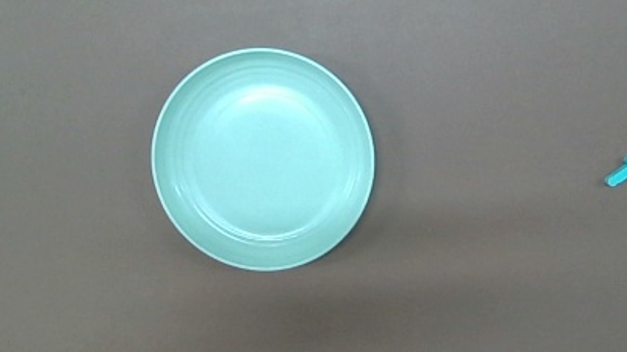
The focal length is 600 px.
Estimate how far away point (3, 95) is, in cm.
55.0
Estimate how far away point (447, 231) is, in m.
0.56
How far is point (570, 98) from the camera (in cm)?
53.9
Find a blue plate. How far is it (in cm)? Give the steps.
Pixel: (263, 148)
Endpoints: (152, 159), (373, 159)
Span in the image = 373 - 152 = 221 px
Physical span ≈ 19.5 cm
Depth = focal length * physical span / span in the image = 600 * 19.5 / 221 = 52.9 cm
